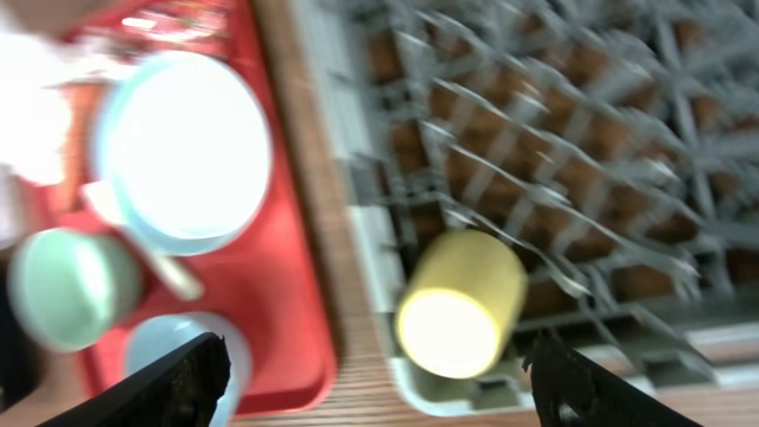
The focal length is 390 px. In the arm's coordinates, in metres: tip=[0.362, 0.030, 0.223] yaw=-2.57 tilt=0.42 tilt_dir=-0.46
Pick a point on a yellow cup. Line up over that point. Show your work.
Yellow cup: at (460, 305)
Where the gripper would land: (435, 243)
Error right in the image ≈ 0.020 m
Error up in the image ≈ -0.023 m
Image right, in the arm's axes = (cos(yaw), sin(yaw)) = (cos(-2.57), sin(-2.57)) = (-0.841, -0.541)
Image up, in the arm's axes = (-sin(yaw), cos(yaw)) = (0.541, -0.841)
Move = error right · image right + error up · image up = 0.020 · (-0.841, -0.541) + (-0.023) · (0.541, -0.841) = (-0.029, 0.009) m
Target = tip + move = (0.362, 0.030) + (-0.029, 0.009) = (0.333, 0.039) m
Distance to move = √((-0.029)² + 0.009²) = 0.030 m
Lined up already (within 0.02 m)? 0.030 ≥ 0.02, so no
